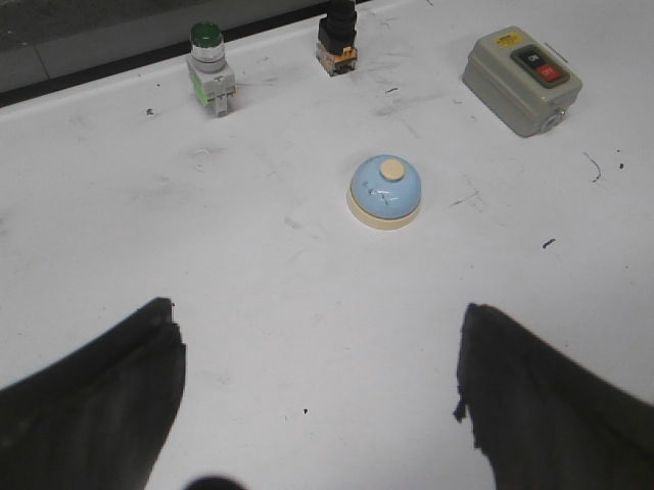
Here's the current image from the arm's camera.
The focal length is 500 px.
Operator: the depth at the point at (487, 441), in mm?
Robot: 98 millimeters
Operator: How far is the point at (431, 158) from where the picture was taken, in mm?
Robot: 465 millimeters
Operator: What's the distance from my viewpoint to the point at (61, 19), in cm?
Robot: 41.3 centimeters
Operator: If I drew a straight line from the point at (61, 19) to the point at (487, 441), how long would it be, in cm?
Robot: 45.2 centimeters
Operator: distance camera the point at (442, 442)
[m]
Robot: 0.333 meters
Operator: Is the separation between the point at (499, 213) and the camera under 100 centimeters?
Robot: Yes
